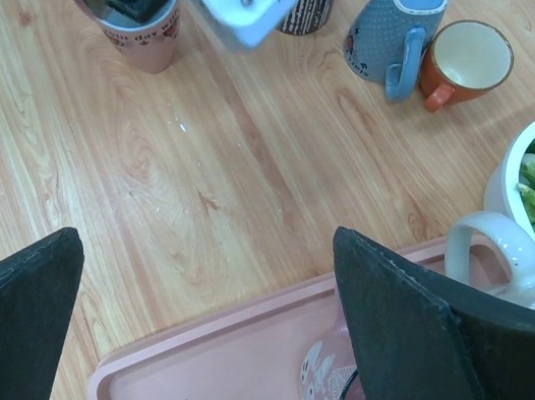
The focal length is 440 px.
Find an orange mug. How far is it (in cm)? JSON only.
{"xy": [466, 58], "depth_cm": 35.2}
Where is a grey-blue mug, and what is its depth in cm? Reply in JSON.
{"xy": [393, 17], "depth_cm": 33.6}
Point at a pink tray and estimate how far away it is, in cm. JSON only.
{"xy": [230, 378], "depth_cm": 33.8}
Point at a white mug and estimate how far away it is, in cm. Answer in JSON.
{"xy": [515, 251], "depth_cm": 22.8}
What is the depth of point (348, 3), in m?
0.428
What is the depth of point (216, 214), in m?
0.383
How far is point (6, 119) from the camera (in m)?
0.410
